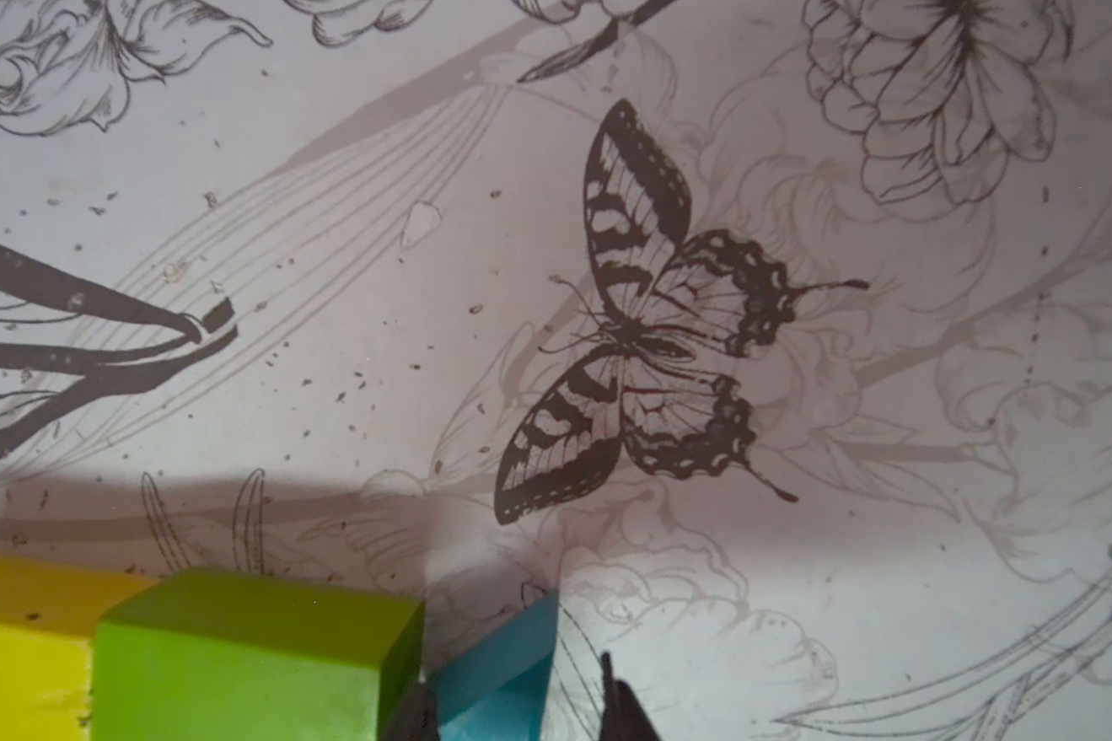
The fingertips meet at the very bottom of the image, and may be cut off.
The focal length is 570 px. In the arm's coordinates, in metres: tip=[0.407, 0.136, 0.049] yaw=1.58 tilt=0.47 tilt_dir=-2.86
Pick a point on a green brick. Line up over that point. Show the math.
Green brick: at (255, 675)
Where the gripper would land: (531, 663)
Error right in the image ≈ -0.054 m
Error up in the image ≈ -0.002 m
Image right, in the arm's axes = (cos(yaw), sin(yaw)) = (cos(1.58), sin(1.58)) = (-0.009, 1.000)
Image up, in the arm's axes = (-sin(yaw), cos(yaw)) = (-1.000, -0.009)
Move = error right × image right + error up × image up = -0.054 × (-0.009, 1.000) + (-0.002) × (-1.000, -0.009) = (0.002, -0.054) m
Target = tip + move = (0.407, 0.136) + (0.002, -0.054) = (0.409, 0.082) m
Distance to move = √(0.002² + (-0.054)²) = 0.054 m
Lined up already (within 0.02 m)? 0.054 ≥ 0.02, so no
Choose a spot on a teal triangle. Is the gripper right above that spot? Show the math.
Teal triangle: at (486, 725)
Where the gripper would land: (531, 663)
Error right in the image ≈ -0.009 m
Error up in the image ≈ -0.011 m
Image right, in the arm's axes = (cos(yaw), sin(yaw)) = (cos(1.58), sin(1.58)) = (-0.009, 1.000)
Image up, in the arm's axes = (-sin(yaw), cos(yaw)) = (-1.000, -0.009)
Move = error right × image right + error up × image up = -0.009 × (-0.009, 1.000) + (-0.011) × (-1.000, -0.009) = (0.011, -0.009) m
Target = tip + move = (0.407, 0.136) + (0.011, -0.009) = (0.418, 0.127) m
Distance to move = √(0.011² + (-0.009)²) = 0.014 m
Lined up (within 0.02 m)? 0.014 < 0.02, so yes
